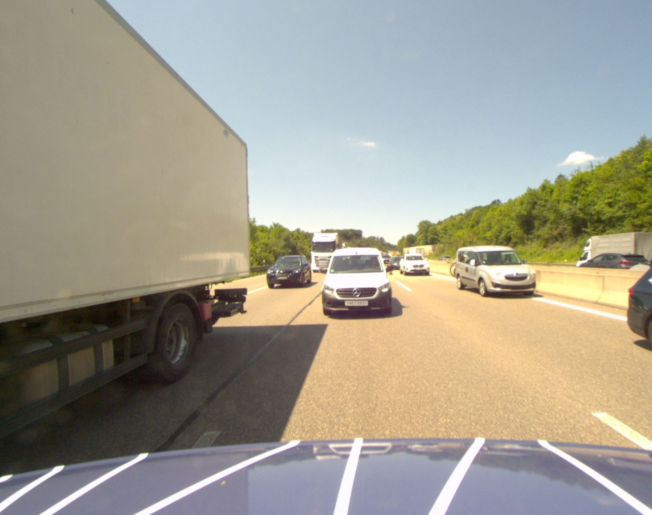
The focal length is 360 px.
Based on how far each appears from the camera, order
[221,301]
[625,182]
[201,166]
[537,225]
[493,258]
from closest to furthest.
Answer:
[201,166]
[221,301]
[493,258]
[625,182]
[537,225]

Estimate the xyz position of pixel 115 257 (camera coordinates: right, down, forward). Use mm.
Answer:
(-1957, 2, 3586)

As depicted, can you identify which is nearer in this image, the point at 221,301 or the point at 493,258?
the point at 221,301

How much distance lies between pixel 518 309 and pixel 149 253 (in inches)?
379

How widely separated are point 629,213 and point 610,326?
49654 mm

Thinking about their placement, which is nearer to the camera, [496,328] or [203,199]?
[203,199]

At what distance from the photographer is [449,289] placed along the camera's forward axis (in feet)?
53.5

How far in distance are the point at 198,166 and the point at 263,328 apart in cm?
445

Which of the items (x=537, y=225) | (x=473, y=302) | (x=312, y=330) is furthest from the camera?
(x=537, y=225)

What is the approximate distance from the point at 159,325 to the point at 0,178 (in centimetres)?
236

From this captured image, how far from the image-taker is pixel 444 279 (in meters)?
22.4

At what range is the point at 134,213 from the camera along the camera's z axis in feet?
12.9

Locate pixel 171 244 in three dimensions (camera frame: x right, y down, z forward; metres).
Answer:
(-1.88, -0.16, 4.65)

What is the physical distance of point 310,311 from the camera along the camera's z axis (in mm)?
11002

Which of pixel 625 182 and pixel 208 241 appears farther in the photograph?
pixel 625 182

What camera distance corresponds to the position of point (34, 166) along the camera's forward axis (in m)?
2.77

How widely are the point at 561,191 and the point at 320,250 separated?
56137 mm

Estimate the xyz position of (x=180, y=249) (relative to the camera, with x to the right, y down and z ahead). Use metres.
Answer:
(-1.85, -0.10, 4.83)

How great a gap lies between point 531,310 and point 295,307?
23.5 ft

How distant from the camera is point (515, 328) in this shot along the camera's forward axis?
7443 millimetres

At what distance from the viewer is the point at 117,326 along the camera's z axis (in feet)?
12.3

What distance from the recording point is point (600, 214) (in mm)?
47272

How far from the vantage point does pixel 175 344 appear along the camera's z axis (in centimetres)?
497
